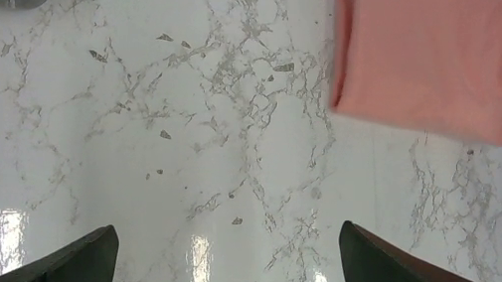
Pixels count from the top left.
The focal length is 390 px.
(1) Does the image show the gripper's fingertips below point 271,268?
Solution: No.
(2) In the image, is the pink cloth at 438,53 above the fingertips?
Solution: Yes.
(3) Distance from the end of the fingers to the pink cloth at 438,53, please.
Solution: The distance from the fingertips to the pink cloth at 438,53 is 42.7 cm.
